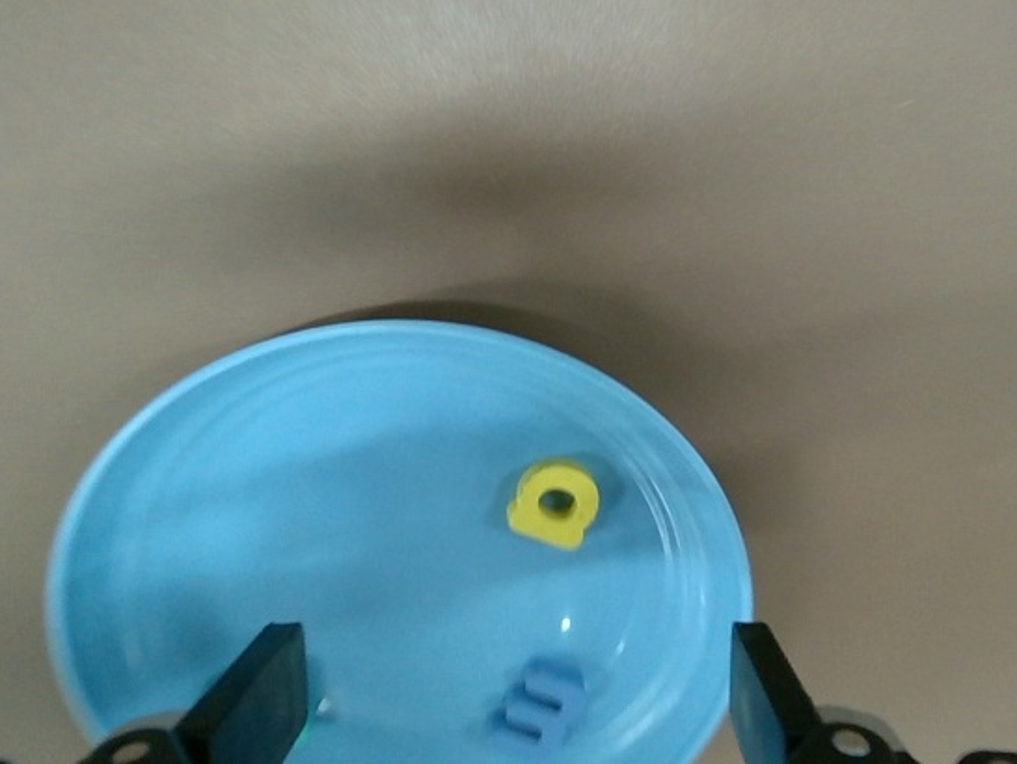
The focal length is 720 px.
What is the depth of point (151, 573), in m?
0.208
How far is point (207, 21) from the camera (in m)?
0.172
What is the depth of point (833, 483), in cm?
23.0
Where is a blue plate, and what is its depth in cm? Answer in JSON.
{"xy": [246, 507], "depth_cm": 21.2}
